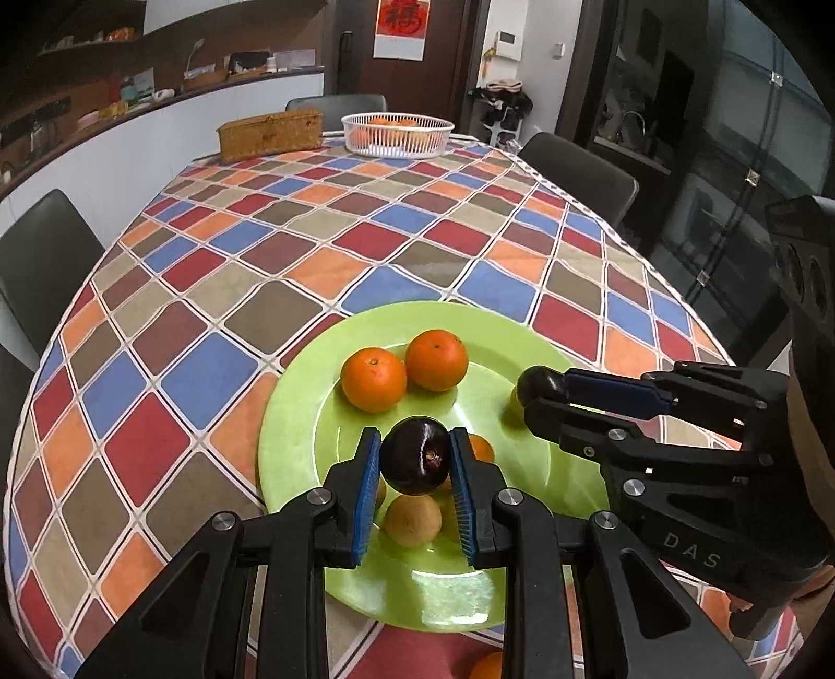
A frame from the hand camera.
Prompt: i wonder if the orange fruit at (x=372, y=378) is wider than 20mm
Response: Yep

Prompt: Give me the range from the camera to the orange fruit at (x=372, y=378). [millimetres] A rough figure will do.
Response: Somewhere near 181mm.

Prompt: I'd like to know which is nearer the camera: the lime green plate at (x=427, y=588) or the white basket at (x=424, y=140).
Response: The lime green plate, by the look of it.

